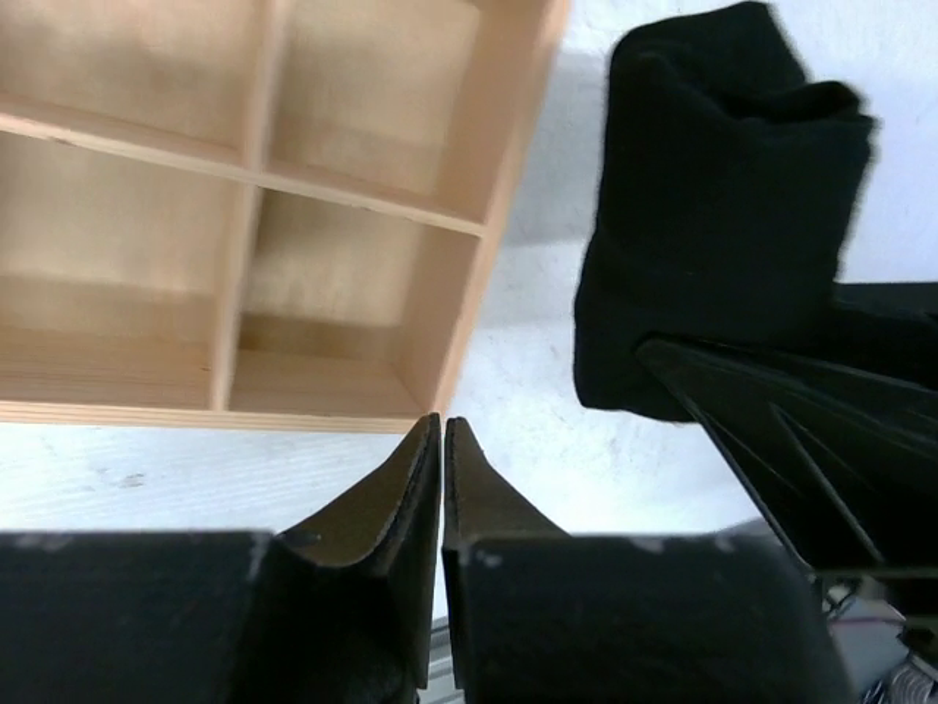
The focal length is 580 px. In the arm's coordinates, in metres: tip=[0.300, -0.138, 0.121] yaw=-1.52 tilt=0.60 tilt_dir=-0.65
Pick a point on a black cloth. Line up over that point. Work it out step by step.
Black cloth: pixel (735, 160)
Going straight down, the gripper lands at: (353, 298)
Gap right in the picture ≈ 0.049 m
Gap up in the picture ≈ 0.067 m
Picture right, in the arm's axes = (cos(yaw), sin(yaw)) = (cos(-1.52), sin(-1.52)) = (0.051, -0.999)
Picture up, in the arm's axes = (-sin(yaw), cos(yaw)) = (0.999, 0.051)
Move = gap right * picture right + gap up * picture up = 0.049 * (0.051, -0.999) + 0.067 * (0.999, 0.051) = (0.069, -0.046) m
Target = tip + move = (0.300, -0.138) + (0.069, -0.046) = (0.369, -0.184) m
Length of the move = sqrt(0.069^2 + (-0.046)^2) = 0.083 m
Already lined up (within 0.02 m)? 0.083 >= 0.02, so no
